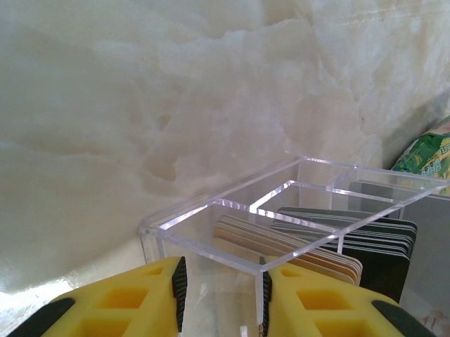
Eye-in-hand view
Operator: How far does the packet at (425, 151) sit to either side of the jaws in inches?
Robot: Right 6.6 inches
Operator: how far forward must the claw go to be level with the packet at (425, 151)
Use inches.
Robot: 5.6 inches
